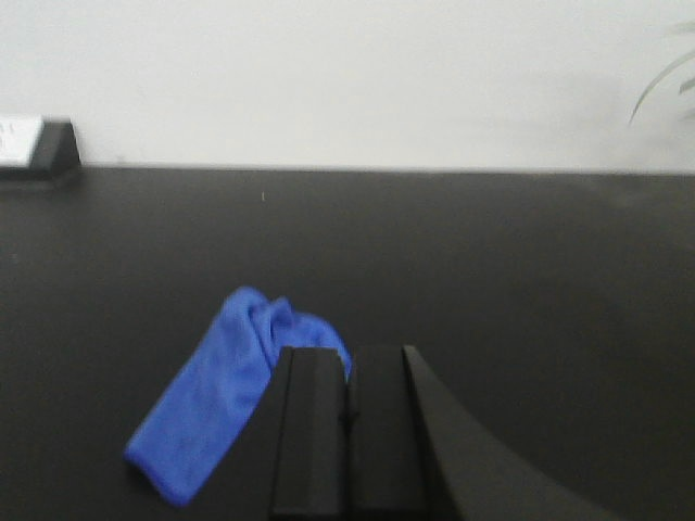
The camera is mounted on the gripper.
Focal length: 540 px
pixel [631, 306] depth from viewpoint	0.483 m
pixel [109, 163] range from camera	0.791 m
depth of pixel [14, 77]	0.736 m
depth offset pixel [471, 338] relative to pixel [548, 483]	0.363 m
pixel [564, 199] camera distance	0.725 m
pixel [527, 130] camera depth	0.824 m
